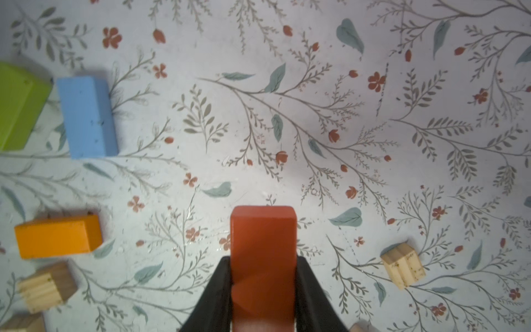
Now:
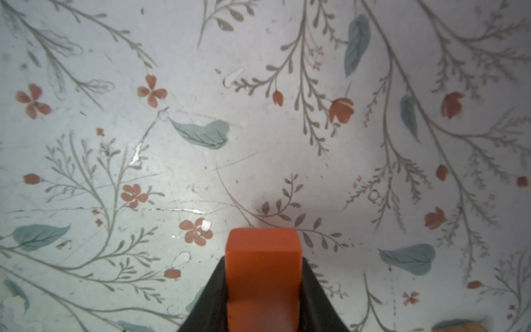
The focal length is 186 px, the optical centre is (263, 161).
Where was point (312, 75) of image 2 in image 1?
[262, 146]
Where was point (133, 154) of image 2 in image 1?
[187, 213]
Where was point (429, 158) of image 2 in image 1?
[334, 164]
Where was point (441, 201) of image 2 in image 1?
[350, 182]
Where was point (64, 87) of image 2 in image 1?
[149, 192]
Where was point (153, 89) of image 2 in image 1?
[190, 178]
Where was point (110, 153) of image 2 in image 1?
[176, 216]
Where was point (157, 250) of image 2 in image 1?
[210, 260]
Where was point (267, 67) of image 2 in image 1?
[240, 151]
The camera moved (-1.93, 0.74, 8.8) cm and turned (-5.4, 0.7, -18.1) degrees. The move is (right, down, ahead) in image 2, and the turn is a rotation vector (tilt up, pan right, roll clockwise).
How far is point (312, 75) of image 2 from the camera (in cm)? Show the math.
Same point in image 1: (262, 146)
Lens distortion: small
Corrected for the turn = (262, 146) rotated by (5.4, -0.7, 18.1) degrees = (267, 129)
Parallax in y = 129 - 75 = 54 px
Pixels from centre = 129 - 161 = -32 px
Depth = (focal length * move down - pixels from centre * move ahead) / parallax = (186 * 0.74 - (-32) * 8.8) / 54 = (137.64 - (-281.6)) / 54 = 419.24 / 54 = 7.8 cm
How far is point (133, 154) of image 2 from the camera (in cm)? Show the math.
Same point in image 1: (187, 213)
Lens distortion: small
Corrected for the turn = (187, 213) rotated by (5.4, -0.7, 18.1) degrees = (176, 169)
Parallax in x = 176 - 133 = 43 px
Pixels from centre = 176 - 263 = -87 px
Depth = (focal length * move right - pixels from centre * move ahead) / parallax = (186 * (-1.93) - (-87) * 8.8) / 43 = (-358.98 - (-765.6)) / 43 = 406.62 / 43 = 9.5 cm
